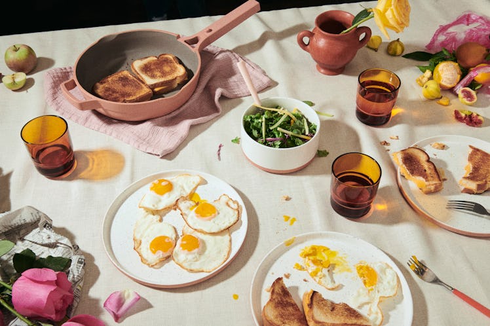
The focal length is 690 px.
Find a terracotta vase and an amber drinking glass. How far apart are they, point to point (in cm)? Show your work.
Terracotta vase: at (333, 41), depth ≈ 140.2 cm
Amber drinking glass: at (354, 184), depth ≈ 119.8 cm
Gap in the image plane ≈ 28.4 cm
Depth gap = 140.2 - 119.8 = 20.4 cm
Total distance = √(gap in the image plane² + depth gap²) = √(28.4² + 20.4²) = 35.0 cm
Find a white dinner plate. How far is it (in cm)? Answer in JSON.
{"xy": [127, 220], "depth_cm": 118.8}
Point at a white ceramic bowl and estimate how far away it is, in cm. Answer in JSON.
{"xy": [282, 154], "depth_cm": 122.5}
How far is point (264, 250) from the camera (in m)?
1.15
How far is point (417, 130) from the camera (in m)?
1.36
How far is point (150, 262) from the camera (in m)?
1.12
